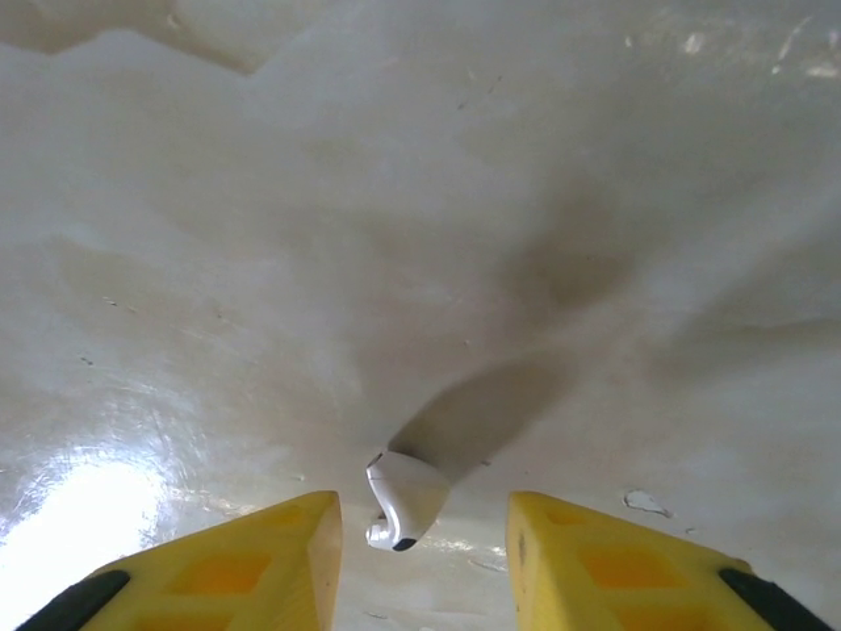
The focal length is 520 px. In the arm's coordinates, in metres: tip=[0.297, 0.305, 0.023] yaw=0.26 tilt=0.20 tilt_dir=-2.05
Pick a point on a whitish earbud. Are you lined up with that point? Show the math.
Whitish earbud: pixel (404, 497)
Spot straight below the gripper: (428, 487)
Error right in the picture ≈ -0.004 m
Error up in the picture ≈ -0.001 m
Picture right, in the arm's axes = (cos(yaw), sin(yaw)) = (cos(0.26), sin(0.26)) = (0.966, 0.257)
Picture up, in the arm's axes = (-sin(yaw), cos(yaw)) = (-0.257, 0.966)
Move = error right × picture right + error up × picture up = -0.004 × (0.966, 0.257) + (-0.001) × (-0.257, 0.966) = (-0.004, -0.002) m
New position = tip + move = (0.297, 0.305) + (-0.004, -0.002) = (0.293, 0.303) m
Length of the move = √((-0.004)² + (-0.002)²) = 0.004 m
Lined up (within 0.02 m)? 0.004 < 0.02, so yes
